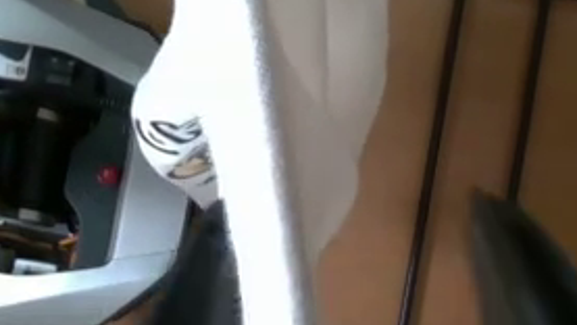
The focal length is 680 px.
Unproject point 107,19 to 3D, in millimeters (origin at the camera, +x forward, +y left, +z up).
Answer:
(996, 256, 200)

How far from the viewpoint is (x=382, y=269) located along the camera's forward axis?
118.9 centimetres

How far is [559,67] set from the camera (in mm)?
1242

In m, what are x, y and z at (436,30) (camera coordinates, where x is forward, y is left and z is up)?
(1.243, -0.270, 0.236)

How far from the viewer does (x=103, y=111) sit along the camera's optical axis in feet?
3.440

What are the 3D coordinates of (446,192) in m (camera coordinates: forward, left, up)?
(1.209, -0.288, -0.056)

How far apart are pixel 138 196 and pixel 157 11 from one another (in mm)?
389

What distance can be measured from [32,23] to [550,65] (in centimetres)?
88.3

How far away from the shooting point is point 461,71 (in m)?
1.235

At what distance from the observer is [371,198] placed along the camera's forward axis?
120.4 centimetres

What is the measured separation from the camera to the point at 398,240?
1.196 metres

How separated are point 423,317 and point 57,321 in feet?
2.038

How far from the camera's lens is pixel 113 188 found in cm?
103.8

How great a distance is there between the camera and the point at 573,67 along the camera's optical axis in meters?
1.242

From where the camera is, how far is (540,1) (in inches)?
49.08
